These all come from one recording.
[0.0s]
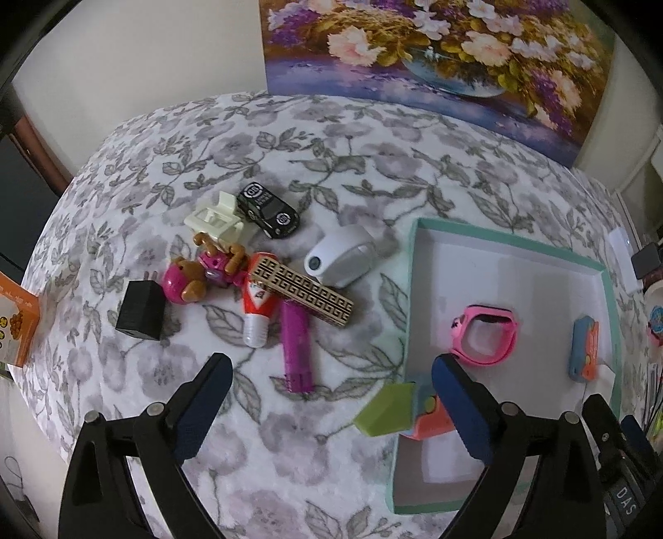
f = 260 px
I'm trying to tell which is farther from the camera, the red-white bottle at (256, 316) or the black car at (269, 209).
the black car

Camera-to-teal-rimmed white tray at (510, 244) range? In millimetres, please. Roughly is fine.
about 203 mm

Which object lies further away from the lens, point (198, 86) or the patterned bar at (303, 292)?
point (198, 86)

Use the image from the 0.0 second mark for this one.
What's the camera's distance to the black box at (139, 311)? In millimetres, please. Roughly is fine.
about 180 mm

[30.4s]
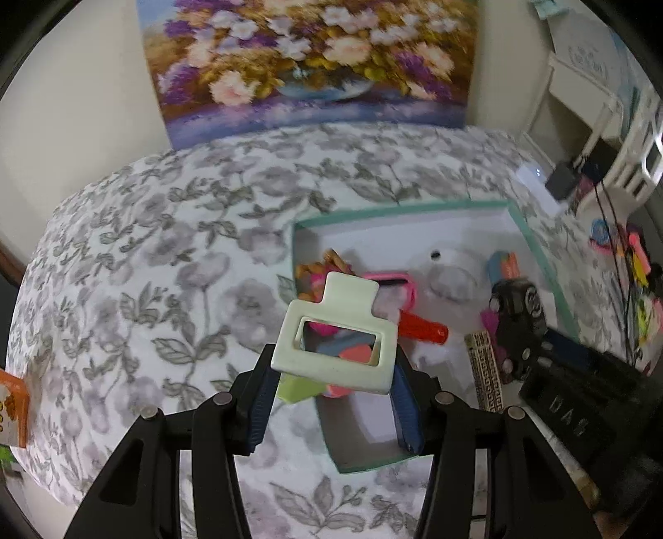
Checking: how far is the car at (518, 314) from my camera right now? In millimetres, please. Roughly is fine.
about 128 mm

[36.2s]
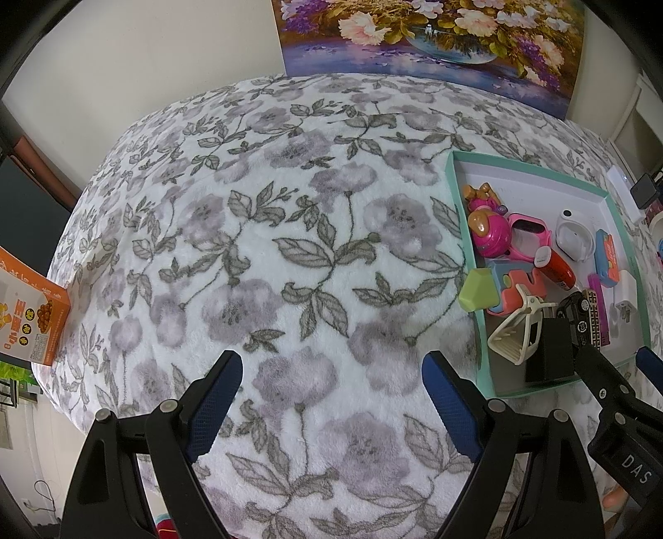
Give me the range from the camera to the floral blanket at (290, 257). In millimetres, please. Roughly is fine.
about 225 mm

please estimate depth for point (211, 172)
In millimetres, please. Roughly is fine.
about 284 mm

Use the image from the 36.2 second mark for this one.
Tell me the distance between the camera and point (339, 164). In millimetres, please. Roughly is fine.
about 260 mm

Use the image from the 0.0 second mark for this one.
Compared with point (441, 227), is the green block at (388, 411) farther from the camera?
no

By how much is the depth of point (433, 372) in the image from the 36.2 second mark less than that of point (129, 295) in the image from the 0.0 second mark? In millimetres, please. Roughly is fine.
85 mm

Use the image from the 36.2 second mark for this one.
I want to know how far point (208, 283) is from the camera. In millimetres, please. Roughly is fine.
about 226 mm

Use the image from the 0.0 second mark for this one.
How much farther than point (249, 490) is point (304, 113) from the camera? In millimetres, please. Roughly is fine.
about 172 mm

